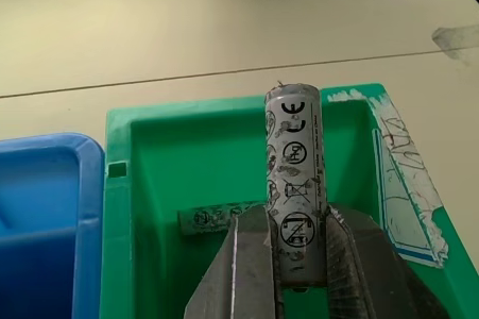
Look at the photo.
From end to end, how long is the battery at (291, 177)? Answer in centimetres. 4.7 centimetres
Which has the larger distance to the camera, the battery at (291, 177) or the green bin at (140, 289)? the green bin
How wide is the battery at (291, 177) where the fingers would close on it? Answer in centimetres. 1.3 centimetres
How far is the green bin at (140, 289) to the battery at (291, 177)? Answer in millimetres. 72 millimetres
